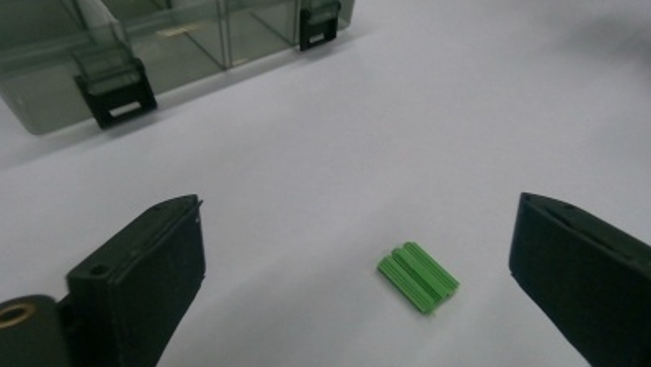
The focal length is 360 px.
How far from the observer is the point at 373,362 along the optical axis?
0.120 m

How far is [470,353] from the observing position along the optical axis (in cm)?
12.7

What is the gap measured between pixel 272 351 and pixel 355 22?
22.5 centimetres

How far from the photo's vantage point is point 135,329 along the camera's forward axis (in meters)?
0.063

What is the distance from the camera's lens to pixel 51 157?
0.493ft

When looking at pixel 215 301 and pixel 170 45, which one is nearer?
pixel 215 301

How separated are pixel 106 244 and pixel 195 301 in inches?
2.51

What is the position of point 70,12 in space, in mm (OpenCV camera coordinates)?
(-133, -89, 185)

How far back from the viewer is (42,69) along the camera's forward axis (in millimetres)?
134

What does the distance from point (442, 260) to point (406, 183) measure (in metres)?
0.041

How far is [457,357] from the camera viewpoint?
0.126 meters

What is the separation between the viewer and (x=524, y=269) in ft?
0.290

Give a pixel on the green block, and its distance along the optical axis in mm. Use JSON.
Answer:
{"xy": [417, 277], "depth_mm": 138}

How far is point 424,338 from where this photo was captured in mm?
128

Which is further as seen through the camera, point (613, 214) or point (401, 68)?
point (401, 68)

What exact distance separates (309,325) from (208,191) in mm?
69

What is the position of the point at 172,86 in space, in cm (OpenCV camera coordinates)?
(-7.8, -5.0, 18.2)

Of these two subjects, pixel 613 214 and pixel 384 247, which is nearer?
pixel 384 247
